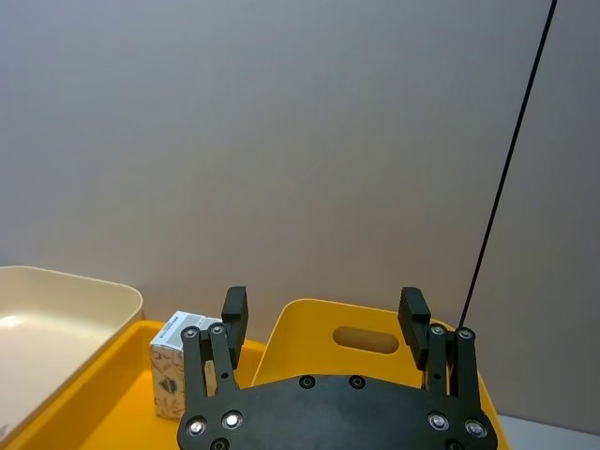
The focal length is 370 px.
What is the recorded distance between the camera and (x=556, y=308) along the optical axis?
40.5 centimetres

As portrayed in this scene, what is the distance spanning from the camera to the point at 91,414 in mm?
368

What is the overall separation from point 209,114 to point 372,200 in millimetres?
201

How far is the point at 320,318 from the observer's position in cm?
44.9

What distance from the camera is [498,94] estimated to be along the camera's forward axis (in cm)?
34.5

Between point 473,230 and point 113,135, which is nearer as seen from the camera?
point 473,230

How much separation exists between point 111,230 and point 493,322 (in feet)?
1.595

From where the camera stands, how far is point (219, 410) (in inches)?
4.41

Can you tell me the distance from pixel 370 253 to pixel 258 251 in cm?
13.4

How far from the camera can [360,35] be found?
0.349 m

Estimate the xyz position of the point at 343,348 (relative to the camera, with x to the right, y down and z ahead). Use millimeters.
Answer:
(52, 154, 458)

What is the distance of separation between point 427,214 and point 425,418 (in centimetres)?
31.3

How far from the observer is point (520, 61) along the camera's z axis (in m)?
0.332

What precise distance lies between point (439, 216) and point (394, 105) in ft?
0.413

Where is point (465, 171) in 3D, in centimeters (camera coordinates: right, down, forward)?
(16.7, -5.5, 37.4)

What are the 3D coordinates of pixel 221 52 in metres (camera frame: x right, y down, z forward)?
(-0.082, -0.178, 0.378)

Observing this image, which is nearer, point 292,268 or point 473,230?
point 473,230

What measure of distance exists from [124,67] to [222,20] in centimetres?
12.6

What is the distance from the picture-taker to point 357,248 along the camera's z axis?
16.70 inches

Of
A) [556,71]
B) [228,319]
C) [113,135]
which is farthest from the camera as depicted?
[113,135]

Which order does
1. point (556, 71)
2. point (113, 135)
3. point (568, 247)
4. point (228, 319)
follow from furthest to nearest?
point (113, 135)
point (568, 247)
point (556, 71)
point (228, 319)

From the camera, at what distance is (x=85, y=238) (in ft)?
1.608
